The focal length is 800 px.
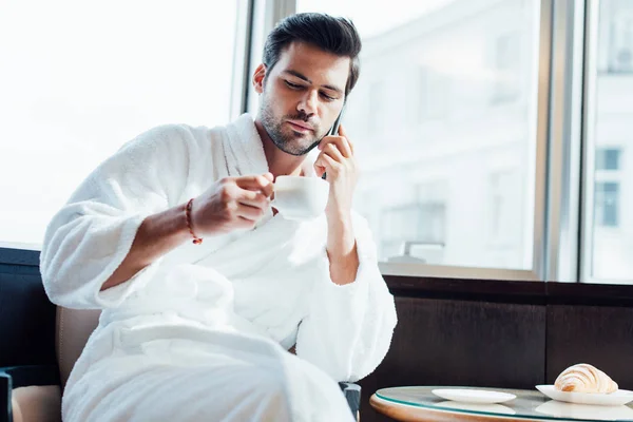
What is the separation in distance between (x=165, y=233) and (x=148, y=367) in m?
0.23

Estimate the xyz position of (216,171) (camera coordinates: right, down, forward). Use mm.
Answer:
(-226, -90, 1820)

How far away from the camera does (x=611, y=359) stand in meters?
2.38

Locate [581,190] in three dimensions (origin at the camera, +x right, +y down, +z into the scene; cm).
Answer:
(83, -6, 252)

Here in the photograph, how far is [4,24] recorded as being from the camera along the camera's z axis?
2.10 m

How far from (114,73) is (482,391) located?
140cm

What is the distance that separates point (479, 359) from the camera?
2.44 m

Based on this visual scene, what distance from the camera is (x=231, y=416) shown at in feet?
3.93

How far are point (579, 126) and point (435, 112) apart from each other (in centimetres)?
46

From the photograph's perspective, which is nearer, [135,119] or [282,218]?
[282,218]

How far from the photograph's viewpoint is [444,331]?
2.47 metres

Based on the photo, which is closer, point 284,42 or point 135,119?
point 284,42

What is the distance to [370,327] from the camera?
1800 millimetres

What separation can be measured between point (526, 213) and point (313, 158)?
92cm

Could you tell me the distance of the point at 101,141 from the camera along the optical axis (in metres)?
2.36

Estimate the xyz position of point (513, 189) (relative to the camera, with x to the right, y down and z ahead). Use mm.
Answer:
(637, -70, 2598)

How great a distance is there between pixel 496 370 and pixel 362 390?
414 mm

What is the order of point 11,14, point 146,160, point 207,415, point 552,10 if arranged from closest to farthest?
point 207,415 → point 146,160 → point 11,14 → point 552,10

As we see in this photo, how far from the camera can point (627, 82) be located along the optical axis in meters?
2.56

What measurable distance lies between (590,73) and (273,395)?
177cm

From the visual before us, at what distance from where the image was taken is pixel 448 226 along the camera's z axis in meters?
2.64

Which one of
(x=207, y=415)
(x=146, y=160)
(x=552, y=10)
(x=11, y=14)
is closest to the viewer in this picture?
(x=207, y=415)

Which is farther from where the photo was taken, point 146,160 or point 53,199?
point 53,199
